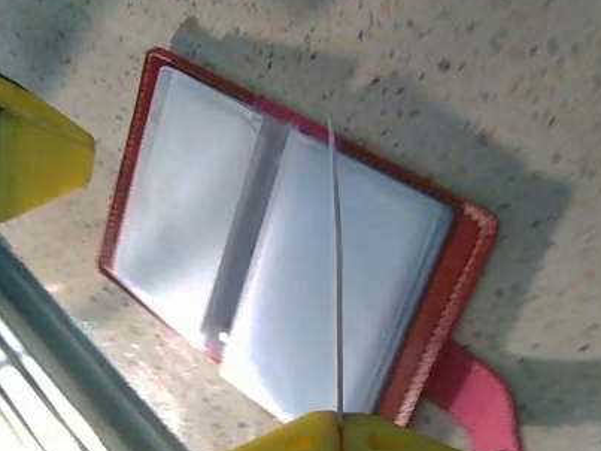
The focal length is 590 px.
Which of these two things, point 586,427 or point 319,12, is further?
point 319,12

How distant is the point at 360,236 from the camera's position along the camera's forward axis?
0.18 meters

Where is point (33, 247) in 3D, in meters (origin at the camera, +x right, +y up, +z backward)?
(-0.143, -0.012, -0.321)

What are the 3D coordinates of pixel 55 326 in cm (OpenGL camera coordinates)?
(-13.2, -5.5, -32.4)

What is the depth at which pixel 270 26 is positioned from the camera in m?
0.20

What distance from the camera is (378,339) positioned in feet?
0.58

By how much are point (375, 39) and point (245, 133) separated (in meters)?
0.05

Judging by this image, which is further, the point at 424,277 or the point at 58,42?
the point at 58,42

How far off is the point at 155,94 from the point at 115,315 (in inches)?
4.28

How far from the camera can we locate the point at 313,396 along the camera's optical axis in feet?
0.64

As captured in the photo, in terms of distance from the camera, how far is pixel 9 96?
194mm

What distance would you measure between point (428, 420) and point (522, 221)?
2.73 inches

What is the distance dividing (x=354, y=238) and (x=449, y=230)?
0.102 ft

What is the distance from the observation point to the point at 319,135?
0.19 meters

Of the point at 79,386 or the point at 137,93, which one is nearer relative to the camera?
the point at 137,93

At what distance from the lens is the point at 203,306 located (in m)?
0.23

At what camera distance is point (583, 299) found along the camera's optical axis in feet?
0.49
